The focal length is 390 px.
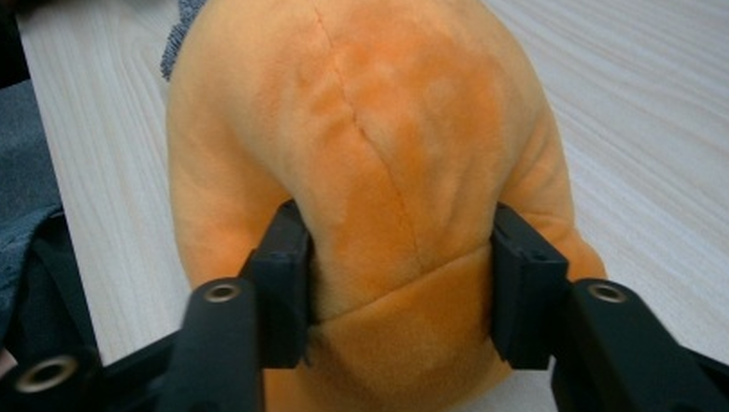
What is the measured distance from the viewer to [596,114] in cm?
18.3

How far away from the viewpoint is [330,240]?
0.078 metres

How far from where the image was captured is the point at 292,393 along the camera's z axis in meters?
0.089

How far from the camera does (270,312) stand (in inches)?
2.84

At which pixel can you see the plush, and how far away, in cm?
(373,166), 7.6 cm

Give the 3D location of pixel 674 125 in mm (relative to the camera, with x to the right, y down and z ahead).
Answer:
(138, -36, 175)

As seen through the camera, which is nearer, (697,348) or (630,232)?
(697,348)

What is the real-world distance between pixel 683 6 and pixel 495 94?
21.5 centimetres

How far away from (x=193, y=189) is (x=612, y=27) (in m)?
0.232

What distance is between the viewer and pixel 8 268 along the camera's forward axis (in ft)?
0.731

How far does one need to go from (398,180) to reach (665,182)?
143mm

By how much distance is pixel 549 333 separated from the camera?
75 millimetres

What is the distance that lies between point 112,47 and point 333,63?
10.13 inches

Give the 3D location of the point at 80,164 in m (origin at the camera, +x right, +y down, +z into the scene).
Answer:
(-0.151, -0.022, 0.203)

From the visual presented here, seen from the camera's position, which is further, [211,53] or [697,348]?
[697,348]

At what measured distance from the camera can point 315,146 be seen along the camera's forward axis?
0.249ft

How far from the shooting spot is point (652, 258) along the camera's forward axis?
14.5cm

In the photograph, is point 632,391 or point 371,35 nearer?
point 632,391
